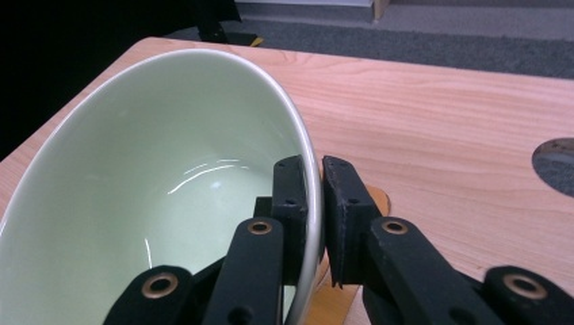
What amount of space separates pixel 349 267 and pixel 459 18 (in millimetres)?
1475

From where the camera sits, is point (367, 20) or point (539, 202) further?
point (367, 20)

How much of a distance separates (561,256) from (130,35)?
57.58 inches

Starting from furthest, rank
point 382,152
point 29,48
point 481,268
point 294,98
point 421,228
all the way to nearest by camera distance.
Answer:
1. point 29,48
2. point 294,98
3. point 382,152
4. point 421,228
5. point 481,268

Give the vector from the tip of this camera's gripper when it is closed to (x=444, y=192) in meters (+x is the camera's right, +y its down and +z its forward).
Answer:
(0.102, 0.015, 0.091)

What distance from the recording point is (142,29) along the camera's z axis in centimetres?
127.2

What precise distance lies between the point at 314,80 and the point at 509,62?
3.470 feet

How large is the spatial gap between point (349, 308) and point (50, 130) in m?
0.421

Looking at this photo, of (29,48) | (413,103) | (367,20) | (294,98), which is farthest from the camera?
(367,20)

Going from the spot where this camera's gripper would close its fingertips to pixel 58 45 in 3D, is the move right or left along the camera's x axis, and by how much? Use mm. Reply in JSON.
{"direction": "left", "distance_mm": 810}

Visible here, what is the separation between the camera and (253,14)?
1.662 metres

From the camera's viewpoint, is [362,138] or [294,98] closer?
[362,138]

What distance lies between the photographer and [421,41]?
1192 mm

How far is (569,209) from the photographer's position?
0.179 metres

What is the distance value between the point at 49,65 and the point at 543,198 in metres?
1.348

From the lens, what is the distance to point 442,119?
0.239 m

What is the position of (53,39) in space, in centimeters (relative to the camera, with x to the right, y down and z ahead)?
(-80.8, -42.5, 101.4)

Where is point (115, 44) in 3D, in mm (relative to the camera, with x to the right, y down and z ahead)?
(-694, -482, 1190)

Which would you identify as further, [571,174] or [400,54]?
[400,54]

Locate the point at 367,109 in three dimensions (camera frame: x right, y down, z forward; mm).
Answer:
(74, -48, 266)

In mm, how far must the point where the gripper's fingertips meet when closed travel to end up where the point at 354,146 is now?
143

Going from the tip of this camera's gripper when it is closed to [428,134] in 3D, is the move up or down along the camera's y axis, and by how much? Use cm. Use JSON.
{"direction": "up", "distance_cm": 2.8}

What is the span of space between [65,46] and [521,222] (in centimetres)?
135.4

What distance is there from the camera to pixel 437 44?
1.157m

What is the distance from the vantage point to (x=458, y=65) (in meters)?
1.065

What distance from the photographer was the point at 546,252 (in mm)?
169

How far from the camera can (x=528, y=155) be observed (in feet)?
0.669
